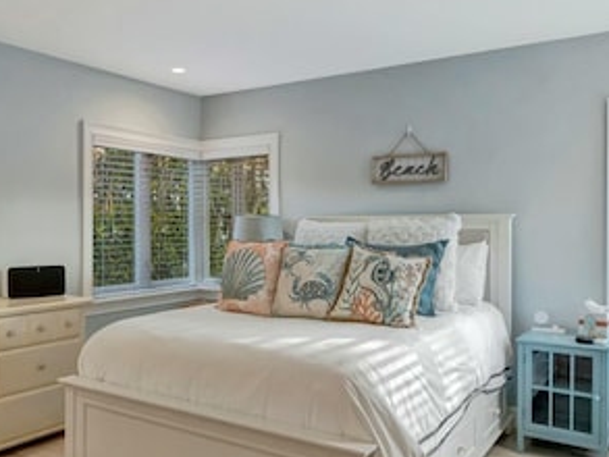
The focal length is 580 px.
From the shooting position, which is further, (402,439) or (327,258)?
(327,258)

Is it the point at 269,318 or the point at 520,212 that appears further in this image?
the point at 520,212

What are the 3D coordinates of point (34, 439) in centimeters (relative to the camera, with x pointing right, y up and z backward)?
(-162, -126, -346)

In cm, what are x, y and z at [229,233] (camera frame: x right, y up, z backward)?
(-67, -4, -515)

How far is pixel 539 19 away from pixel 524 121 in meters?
0.68

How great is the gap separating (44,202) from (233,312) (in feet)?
5.45

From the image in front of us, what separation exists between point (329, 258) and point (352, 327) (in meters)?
0.49

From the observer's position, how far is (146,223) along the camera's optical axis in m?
4.80

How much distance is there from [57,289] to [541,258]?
10.2ft

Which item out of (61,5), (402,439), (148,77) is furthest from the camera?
(148,77)

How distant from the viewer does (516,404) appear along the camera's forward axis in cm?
362

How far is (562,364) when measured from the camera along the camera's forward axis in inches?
137

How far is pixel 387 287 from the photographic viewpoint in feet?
9.85

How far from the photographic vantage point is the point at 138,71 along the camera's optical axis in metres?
4.34

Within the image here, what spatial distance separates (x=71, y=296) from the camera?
4041mm

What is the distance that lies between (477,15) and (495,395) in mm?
2154

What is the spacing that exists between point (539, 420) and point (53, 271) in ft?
10.2

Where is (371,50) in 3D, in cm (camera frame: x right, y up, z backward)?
(44, 118, -389)

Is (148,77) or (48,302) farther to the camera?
(148,77)

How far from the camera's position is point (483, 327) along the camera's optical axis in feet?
10.7

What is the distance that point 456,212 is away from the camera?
402 centimetres

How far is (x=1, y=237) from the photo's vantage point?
12.1ft

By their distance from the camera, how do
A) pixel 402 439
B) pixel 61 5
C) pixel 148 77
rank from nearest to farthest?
pixel 402 439, pixel 61 5, pixel 148 77
